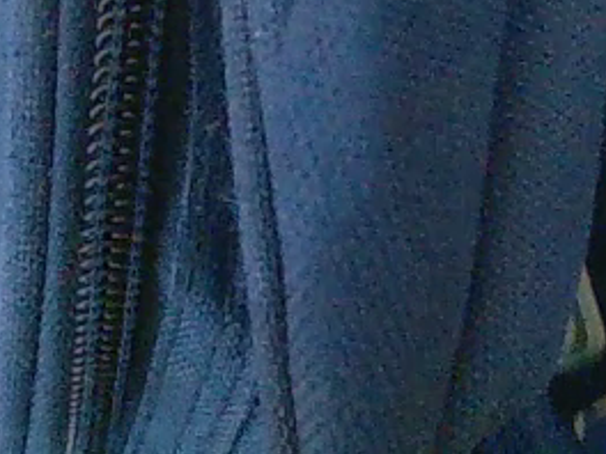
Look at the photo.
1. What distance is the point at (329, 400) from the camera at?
0.070 metres
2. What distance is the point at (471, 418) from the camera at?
0.077 metres
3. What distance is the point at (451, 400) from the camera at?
0.075 metres
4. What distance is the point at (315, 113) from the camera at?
0.070 metres
